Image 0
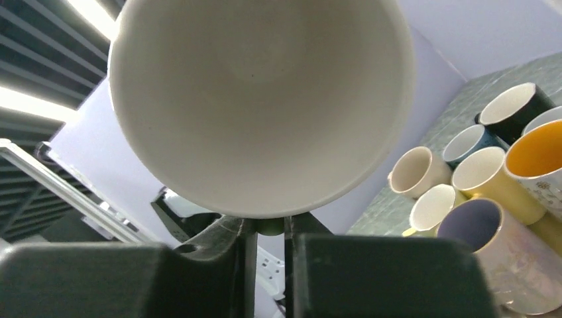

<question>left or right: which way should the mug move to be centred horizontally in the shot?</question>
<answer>left</answer>
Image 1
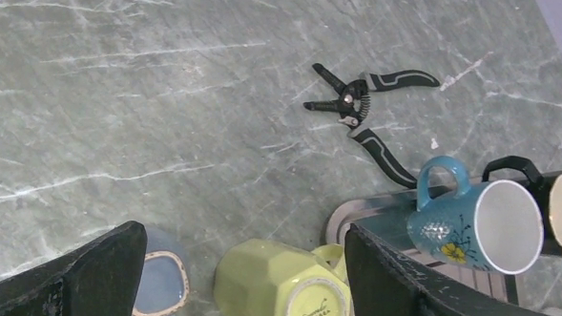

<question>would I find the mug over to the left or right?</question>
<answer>right</answer>
